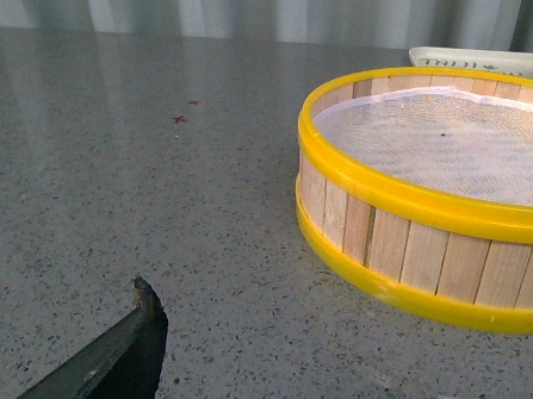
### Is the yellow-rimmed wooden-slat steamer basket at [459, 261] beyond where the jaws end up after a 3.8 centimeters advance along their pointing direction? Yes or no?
Yes

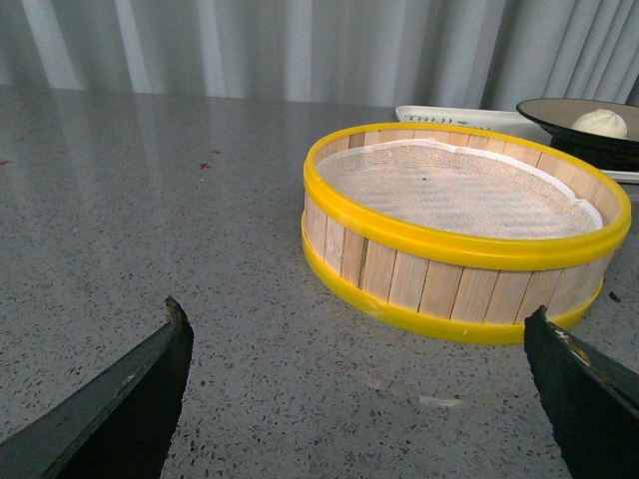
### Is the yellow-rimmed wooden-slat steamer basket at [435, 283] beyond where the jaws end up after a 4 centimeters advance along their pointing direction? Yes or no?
Yes

